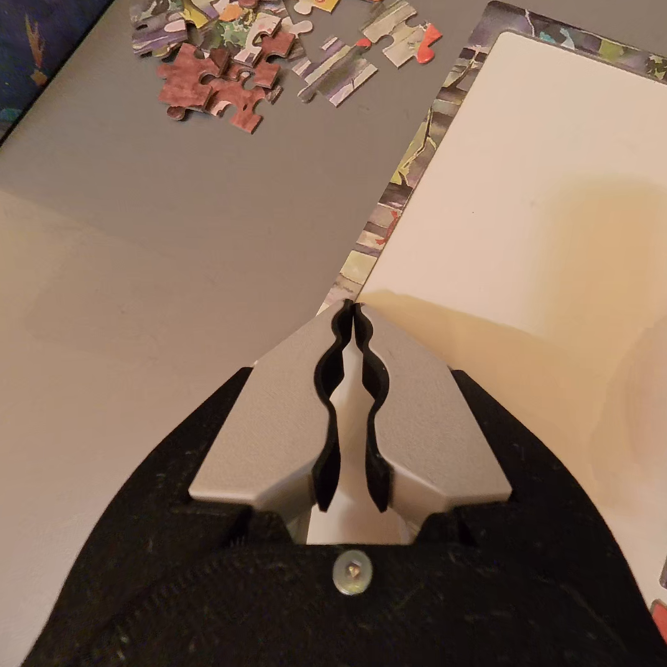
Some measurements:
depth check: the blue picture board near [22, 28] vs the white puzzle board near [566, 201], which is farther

blue picture board

